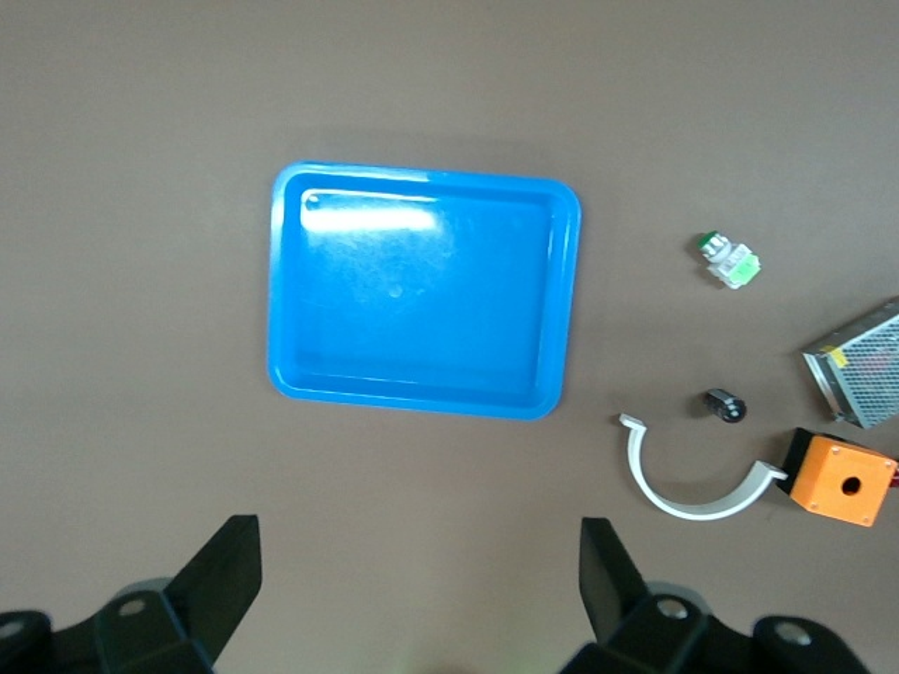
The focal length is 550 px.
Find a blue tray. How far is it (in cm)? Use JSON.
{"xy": [422, 400], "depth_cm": 61.6}
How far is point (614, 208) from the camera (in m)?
0.600
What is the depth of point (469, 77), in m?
0.586
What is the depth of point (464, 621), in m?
0.684
